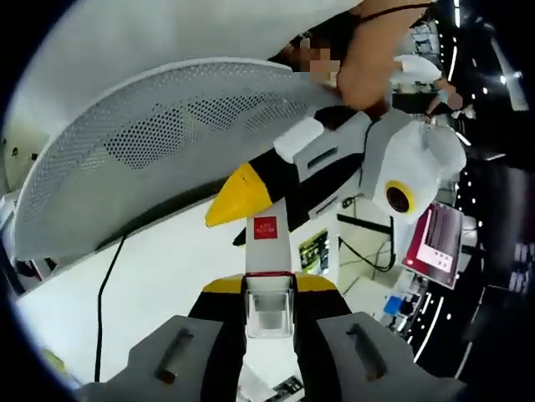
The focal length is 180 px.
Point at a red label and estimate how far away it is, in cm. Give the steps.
Pixel: (266, 224)
Edge pixels: (254, 228), (276, 227)
Apparent size = √((276 - 254)² + (228 - 227)²) = 22 px
True size ≈ 1.5 cm
Distance = focal length · true size / apparent size = 180 · 1.5 / 22 = 12.3 cm
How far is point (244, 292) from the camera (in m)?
0.09
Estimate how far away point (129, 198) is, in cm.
18.6
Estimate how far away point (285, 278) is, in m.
0.10
